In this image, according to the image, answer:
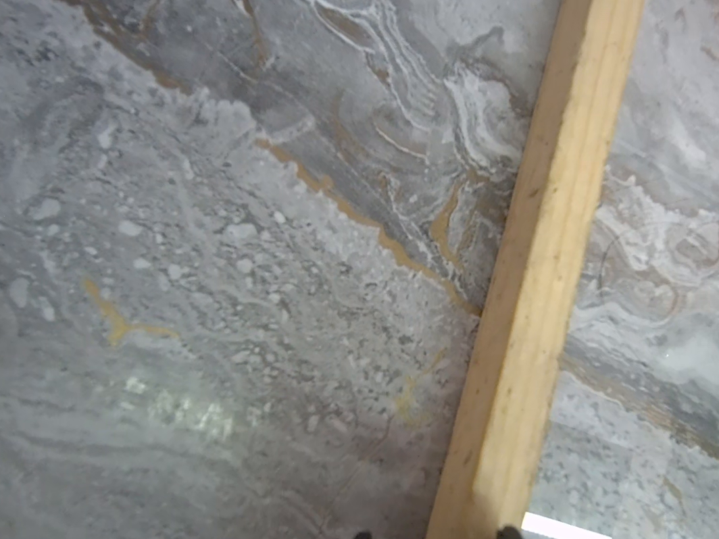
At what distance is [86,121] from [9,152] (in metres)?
0.016

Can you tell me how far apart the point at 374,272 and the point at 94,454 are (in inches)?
2.77

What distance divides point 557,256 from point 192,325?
86 millimetres

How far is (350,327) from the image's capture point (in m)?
0.114

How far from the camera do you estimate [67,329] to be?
4.25 inches

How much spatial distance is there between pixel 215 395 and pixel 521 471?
72 mm

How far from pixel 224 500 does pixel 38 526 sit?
36 millimetres

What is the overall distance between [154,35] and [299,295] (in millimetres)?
64

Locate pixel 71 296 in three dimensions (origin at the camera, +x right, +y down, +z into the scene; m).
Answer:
(-0.060, 0.006, 0.109)

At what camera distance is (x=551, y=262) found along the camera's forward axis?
4.09 inches

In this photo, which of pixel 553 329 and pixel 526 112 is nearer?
pixel 553 329

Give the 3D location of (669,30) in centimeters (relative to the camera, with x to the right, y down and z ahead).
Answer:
(9.8, -7.0, 13.2)

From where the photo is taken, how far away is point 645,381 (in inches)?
4.74

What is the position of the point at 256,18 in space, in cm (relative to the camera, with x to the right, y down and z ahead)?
(-2.3, -5.6, 11.9)

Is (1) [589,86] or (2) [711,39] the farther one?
(2) [711,39]

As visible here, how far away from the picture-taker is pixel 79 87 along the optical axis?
0.372ft

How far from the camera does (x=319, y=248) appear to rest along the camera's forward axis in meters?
0.115

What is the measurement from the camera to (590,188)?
108 mm

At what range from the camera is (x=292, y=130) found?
117 mm

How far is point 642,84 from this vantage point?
0.130 m

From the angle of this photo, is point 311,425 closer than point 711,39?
Yes
